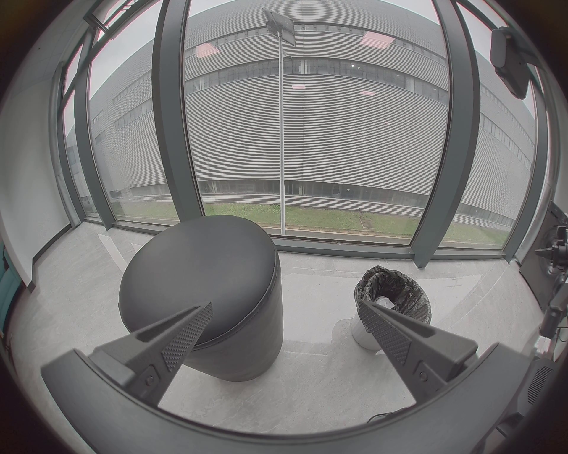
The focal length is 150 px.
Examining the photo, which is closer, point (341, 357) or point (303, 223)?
point (341, 357)

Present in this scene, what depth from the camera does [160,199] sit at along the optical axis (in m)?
0.915

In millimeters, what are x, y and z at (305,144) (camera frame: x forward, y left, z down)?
(652, -97, -385)

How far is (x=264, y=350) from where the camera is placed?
0.268m

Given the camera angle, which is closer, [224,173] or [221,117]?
[221,117]

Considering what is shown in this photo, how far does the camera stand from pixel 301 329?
1.716 feet

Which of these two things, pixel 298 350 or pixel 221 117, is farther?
pixel 221 117

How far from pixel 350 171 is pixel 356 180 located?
0.053 meters

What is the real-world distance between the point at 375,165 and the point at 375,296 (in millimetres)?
585

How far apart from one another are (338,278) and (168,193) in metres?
1.188

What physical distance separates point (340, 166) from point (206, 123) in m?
0.715

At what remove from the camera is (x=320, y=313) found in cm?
58.0

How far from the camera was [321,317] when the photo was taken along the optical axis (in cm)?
56.7

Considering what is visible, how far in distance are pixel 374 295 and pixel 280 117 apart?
807 mm

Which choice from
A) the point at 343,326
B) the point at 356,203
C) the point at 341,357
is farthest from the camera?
the point at 356,203

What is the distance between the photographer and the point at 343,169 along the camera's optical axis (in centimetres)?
68.4

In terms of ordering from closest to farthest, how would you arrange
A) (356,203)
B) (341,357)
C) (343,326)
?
1. (341,357)
2. (343,326)
3. (356,203)

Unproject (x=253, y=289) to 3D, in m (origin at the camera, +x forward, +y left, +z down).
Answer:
(0.210, 0.044, 0.089)

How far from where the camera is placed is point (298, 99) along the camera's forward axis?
54.7 centimetres

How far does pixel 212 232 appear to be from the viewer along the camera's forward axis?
1.030 ft

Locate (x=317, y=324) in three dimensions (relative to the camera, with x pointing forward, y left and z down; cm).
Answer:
(54.1, -13.2, 38.6)

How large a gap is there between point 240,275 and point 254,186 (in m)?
0.649

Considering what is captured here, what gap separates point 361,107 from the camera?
1.709 feet
